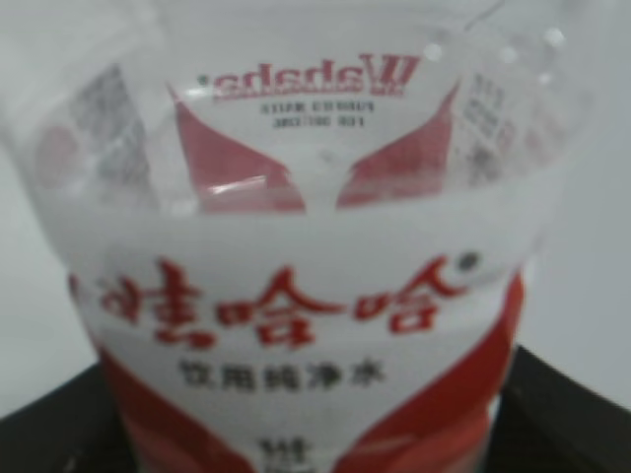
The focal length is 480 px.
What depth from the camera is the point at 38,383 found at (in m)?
0.235

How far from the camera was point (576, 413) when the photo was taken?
6.7 centimetres

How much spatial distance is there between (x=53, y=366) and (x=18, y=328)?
0.026 meters

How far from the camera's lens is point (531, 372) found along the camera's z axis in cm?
7.9

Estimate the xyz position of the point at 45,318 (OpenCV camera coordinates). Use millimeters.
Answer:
(-145, 54, 261)

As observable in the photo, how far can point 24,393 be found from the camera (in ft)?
0.743

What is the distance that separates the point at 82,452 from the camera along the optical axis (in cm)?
6.1

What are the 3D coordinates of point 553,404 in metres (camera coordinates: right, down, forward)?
(0.034, 0.027, 0.070)

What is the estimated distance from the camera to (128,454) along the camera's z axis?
0.246 ft

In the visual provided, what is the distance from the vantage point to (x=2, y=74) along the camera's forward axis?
0.310 meters

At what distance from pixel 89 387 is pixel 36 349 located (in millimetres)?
203

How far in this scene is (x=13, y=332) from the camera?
0.796 feet

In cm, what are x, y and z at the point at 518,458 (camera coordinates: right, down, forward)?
(2.8, 3.3, 6.8)

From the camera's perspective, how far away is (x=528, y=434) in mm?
65

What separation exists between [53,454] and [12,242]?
10.21 inches
